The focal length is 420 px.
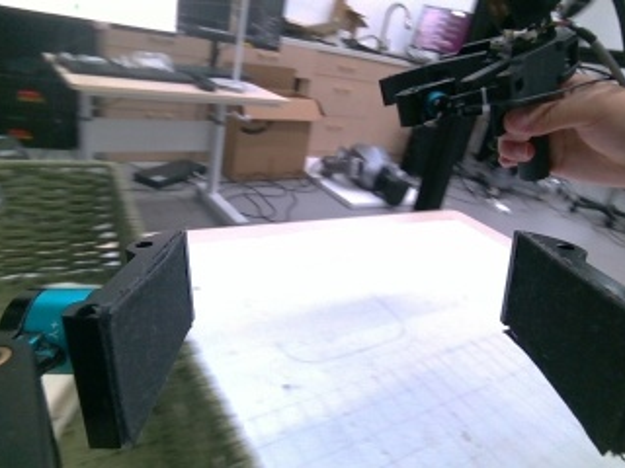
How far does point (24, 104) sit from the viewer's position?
2.351m

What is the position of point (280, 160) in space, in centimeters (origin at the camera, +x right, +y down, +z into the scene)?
(-20.9, -47.3, 272.4)

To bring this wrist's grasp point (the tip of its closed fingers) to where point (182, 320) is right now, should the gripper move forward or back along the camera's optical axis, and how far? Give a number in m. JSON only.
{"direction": "back", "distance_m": 0.019}

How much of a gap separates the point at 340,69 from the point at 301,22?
0.482 m

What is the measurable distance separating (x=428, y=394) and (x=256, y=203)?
2.071 meters

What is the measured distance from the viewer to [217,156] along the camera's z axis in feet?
6.832

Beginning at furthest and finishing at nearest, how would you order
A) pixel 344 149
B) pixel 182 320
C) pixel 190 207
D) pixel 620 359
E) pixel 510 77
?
pixel 344 149 → pixel 190 207 → pixel 510 77 → pixel 182 320 → pixel 620 359

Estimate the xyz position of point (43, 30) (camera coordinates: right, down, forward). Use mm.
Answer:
(-1531, -1165, 2357)

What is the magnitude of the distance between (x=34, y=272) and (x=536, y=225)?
3130 millimetres

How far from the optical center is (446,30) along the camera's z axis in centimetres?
374.1

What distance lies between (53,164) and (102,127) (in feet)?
5.252

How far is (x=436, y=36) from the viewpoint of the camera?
3.745m

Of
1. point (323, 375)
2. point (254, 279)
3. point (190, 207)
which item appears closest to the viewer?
point (323, 375)

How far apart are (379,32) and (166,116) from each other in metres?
2.172

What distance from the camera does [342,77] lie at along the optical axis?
295.1 centimetres

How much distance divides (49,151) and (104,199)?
8.390 feet

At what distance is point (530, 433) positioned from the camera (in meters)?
0.347

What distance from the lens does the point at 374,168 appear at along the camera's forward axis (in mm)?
2707

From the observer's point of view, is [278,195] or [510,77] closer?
[510,77]

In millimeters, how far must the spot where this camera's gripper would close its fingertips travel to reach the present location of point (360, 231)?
543

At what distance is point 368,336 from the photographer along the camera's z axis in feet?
1.394

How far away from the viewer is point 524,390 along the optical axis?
393 mm

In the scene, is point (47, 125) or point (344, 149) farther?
point (344, 149)

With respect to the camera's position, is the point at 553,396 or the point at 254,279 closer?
the point at 553,396

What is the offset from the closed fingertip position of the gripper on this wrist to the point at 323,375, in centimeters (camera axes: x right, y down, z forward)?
(0.0, 11.5, 25.1)

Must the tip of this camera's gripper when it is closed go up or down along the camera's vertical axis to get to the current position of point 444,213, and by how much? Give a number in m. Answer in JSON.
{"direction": "up", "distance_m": 0.047}

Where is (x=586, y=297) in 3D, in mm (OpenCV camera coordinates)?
(49, 11, 76)
